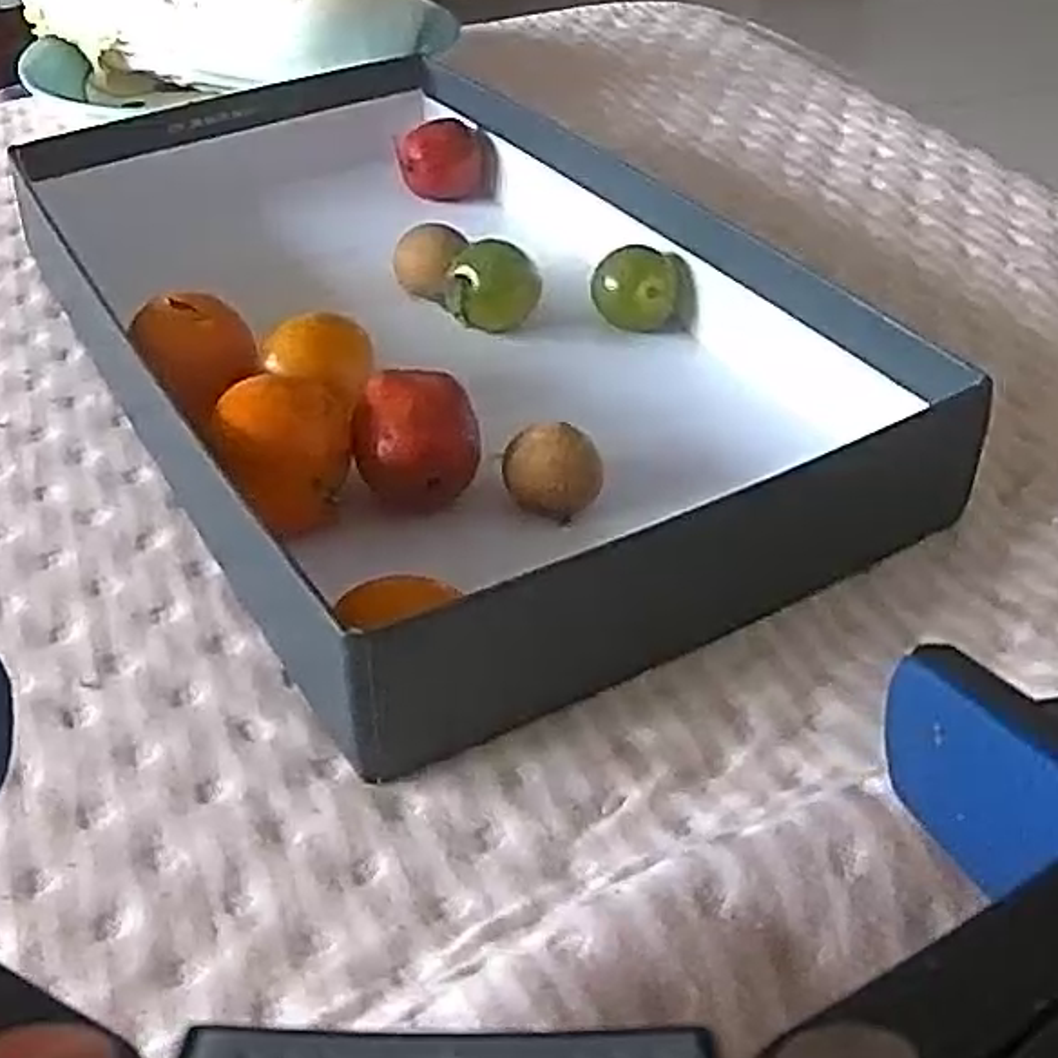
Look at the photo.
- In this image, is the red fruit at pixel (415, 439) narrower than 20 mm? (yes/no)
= No.
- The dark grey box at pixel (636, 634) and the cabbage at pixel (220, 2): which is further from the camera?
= cabbage
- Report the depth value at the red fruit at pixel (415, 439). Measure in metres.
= 0.333
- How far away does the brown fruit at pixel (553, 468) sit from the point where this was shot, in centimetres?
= 33.6
